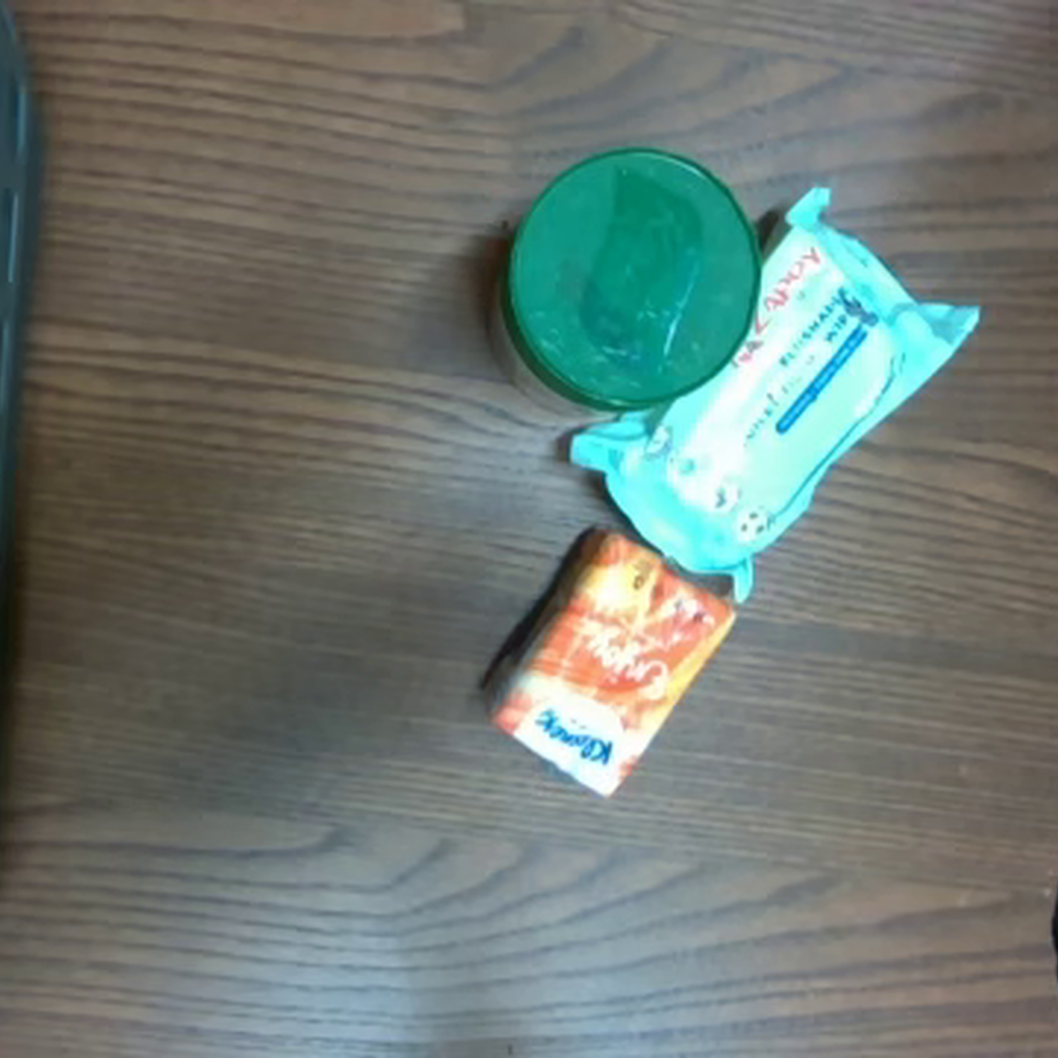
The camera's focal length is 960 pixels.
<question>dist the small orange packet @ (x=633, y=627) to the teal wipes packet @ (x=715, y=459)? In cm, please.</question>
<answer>Approximately 6.0 centimetres</answer>
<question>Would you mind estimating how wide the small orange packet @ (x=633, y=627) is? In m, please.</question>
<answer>Approximately 0.052 metres</answer>
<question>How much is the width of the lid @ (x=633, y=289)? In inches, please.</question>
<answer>Approximately 2.5 inches</answer>
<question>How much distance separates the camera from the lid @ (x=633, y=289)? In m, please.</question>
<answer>Approximately 0.241 metres</answer>
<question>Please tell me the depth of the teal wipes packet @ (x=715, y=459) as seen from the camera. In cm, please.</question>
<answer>Approximately 30.6 centimetres</answer>
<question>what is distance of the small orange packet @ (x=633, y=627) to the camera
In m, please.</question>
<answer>Approximately 0.309 metres</answer>
